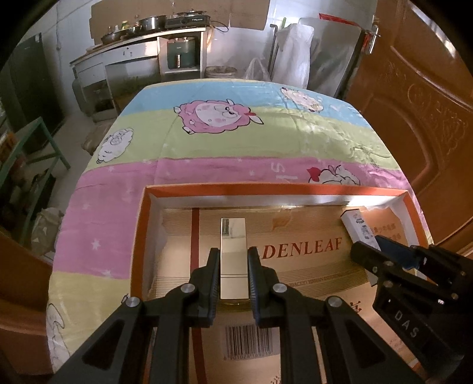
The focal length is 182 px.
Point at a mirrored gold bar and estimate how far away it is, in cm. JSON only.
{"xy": [234, 257], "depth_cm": 11.1}
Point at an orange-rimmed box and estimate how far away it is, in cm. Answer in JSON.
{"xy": [266, 188], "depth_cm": 14.0}
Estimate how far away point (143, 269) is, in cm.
10.9
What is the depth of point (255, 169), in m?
0.188
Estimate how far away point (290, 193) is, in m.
0.146
